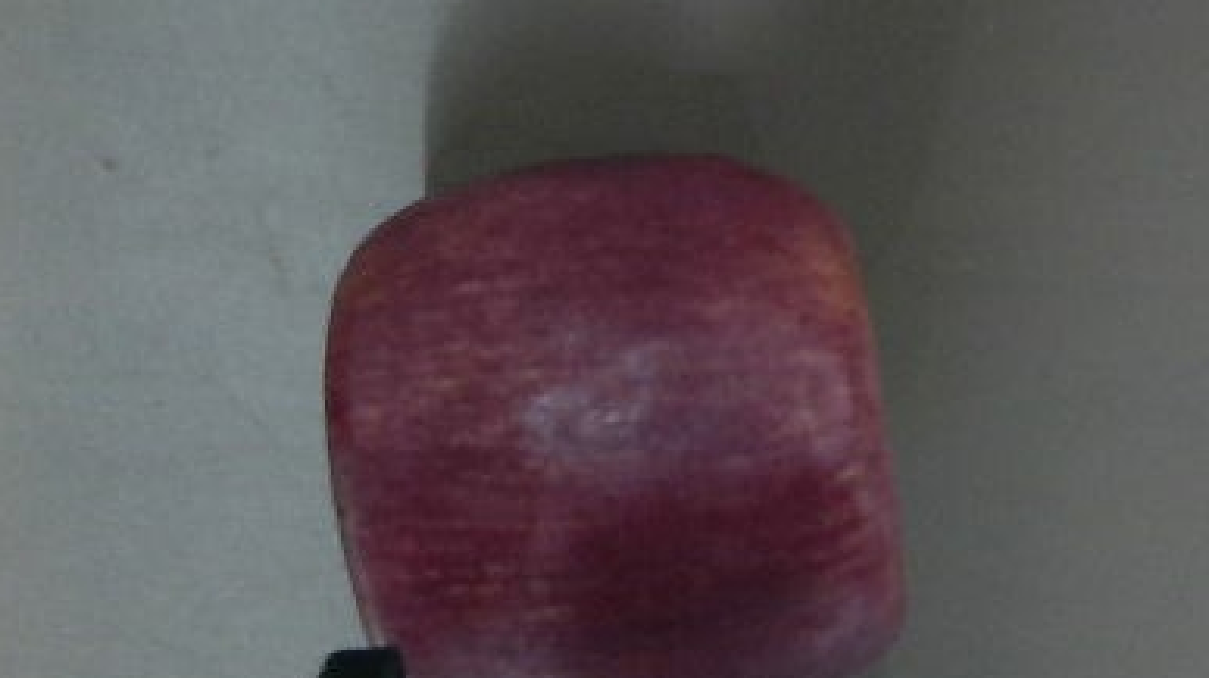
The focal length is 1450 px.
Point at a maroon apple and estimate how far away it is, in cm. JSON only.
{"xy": [610, 470], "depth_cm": 16.1}
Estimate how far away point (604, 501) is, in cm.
16.1
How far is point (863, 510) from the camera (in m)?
0.170
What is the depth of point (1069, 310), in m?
0.232
